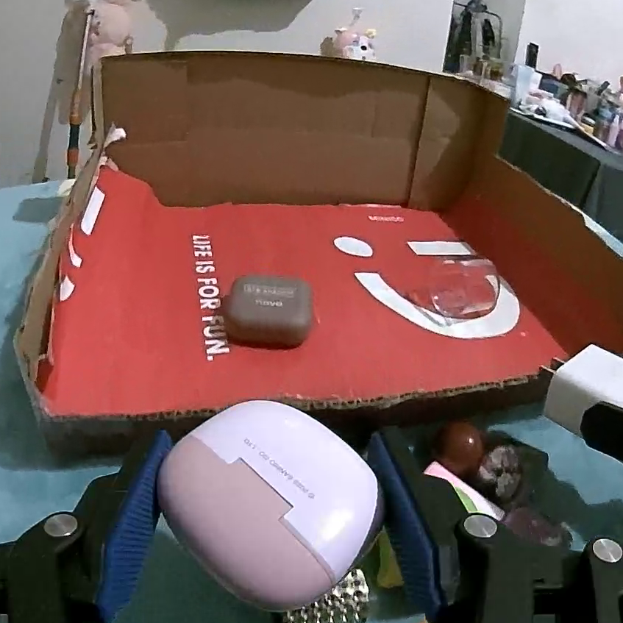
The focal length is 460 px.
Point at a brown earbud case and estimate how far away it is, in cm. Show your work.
Position in the image: (268, 312)
Edge pixels: (222, 309), (311, 313)
Size in the image = √((311 − 222)² + (313 − 309)²) = 89 px
Actual size ≈ 4.9 cm
Distance from the camera = focal length × actual size / size in the image = 460 × 4.9 / 89 = 25.3 cm
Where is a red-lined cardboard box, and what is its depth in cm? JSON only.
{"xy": [140, 418], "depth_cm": 15.9}
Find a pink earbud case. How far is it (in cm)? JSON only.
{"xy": [268, 514], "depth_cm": 8.6}
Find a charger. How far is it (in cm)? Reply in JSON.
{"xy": [610, 393], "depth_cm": 14.0}
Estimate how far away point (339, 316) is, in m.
0.276
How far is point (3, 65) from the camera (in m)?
1.050
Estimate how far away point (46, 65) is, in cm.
108.8
